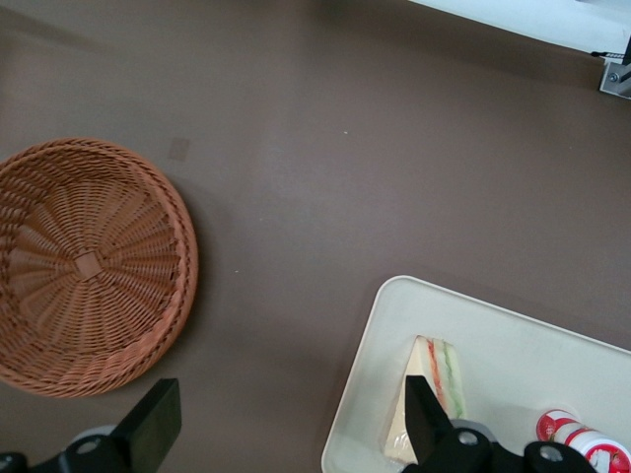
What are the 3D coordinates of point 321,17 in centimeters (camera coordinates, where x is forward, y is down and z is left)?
(50.0, -29.6, -0.5)

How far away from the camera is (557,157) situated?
1.556ft

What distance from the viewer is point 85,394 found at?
421 mm

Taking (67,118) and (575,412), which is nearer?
(575,412)

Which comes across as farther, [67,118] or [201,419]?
[67,118]

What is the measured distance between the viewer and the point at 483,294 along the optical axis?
46.4cm

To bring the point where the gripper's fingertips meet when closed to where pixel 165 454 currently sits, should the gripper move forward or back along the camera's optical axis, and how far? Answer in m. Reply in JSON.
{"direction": "back", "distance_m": 0.035}

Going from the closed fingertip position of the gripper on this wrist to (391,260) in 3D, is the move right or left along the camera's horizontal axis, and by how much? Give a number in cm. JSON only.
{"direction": "right", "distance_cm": 10.3}

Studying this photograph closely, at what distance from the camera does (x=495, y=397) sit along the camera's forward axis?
45.2cm

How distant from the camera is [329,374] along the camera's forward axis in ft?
1.521

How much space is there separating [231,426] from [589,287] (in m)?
0.466

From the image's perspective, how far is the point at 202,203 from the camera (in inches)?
19.13

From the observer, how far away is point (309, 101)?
0.492 m

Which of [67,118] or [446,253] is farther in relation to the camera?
[67,118]

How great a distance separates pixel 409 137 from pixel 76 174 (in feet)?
1.383

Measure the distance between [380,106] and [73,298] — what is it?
0.453 metres

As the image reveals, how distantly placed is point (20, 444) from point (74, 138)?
0.381m

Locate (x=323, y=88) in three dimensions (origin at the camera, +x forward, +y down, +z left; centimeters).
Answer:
(49.2, -19.9, -0.7)

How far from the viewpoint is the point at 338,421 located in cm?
45.6

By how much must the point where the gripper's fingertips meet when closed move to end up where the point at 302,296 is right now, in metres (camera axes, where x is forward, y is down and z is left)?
(0.309, 0.014, 0.008)

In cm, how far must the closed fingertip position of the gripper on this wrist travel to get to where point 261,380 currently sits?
32.9

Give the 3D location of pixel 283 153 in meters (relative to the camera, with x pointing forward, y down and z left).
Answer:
(0.488, -0.114, 0.045)

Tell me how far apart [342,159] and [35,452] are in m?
0.524

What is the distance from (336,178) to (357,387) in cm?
25.7

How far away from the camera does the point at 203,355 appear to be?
47.0 cm
